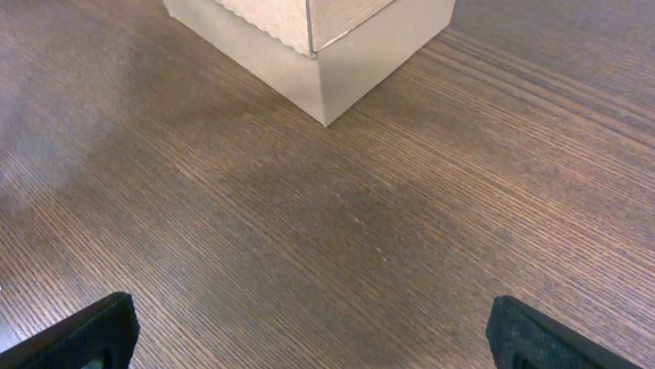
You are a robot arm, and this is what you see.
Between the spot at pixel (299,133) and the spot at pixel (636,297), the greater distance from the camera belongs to the spot at pixel (299,133).
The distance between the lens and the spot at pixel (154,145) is 0.24 m.
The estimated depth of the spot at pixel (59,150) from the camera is 0.25 m.
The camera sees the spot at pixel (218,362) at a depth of 0.17 m.
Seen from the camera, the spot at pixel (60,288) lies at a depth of 0.20 m.
